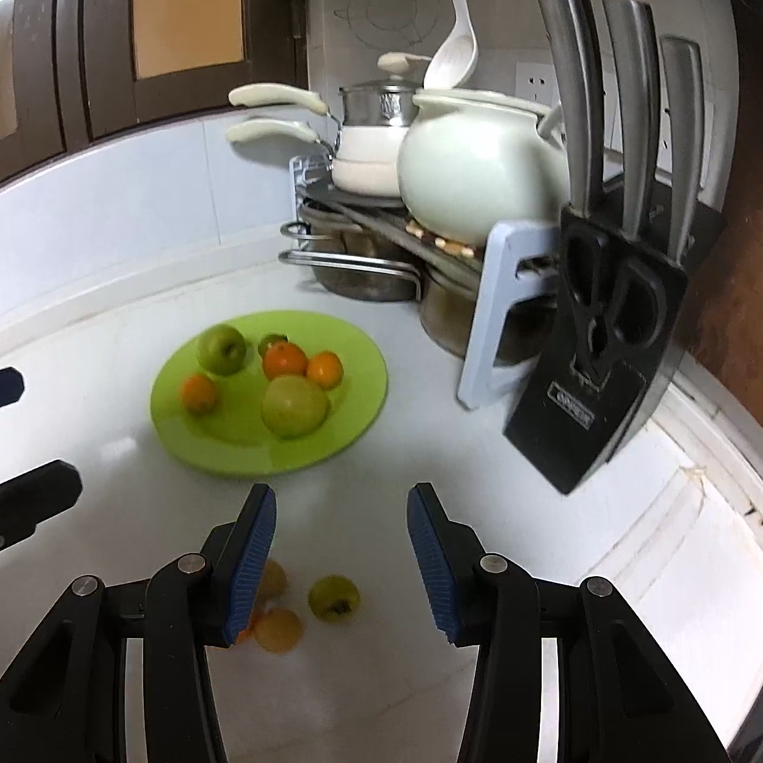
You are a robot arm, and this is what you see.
Q: If we cropped this photo down to only its right half, would the green apple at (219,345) still be in it?
a. yes
b. no
A: b. no
Q: Which edge of the photo, left or right, is the green apple nearer to?
a. right
b. left
A: b. left
